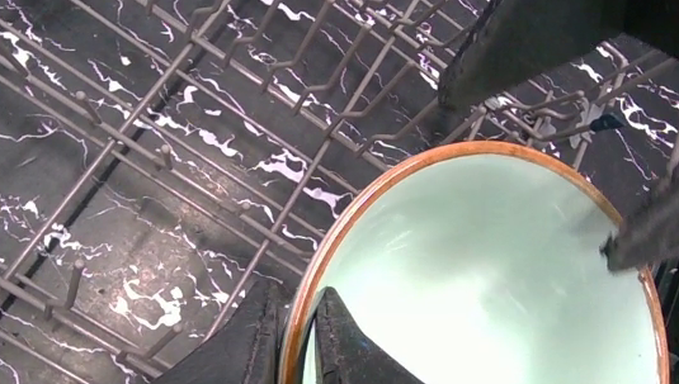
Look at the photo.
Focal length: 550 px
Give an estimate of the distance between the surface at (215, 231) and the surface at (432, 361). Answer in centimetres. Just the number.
22.9
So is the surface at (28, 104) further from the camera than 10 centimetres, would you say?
Yes
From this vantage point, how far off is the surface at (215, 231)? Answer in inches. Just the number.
14.2
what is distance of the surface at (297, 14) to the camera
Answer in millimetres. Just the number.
440
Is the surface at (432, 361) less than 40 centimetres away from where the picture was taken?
Yes
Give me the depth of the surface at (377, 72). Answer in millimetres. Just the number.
452
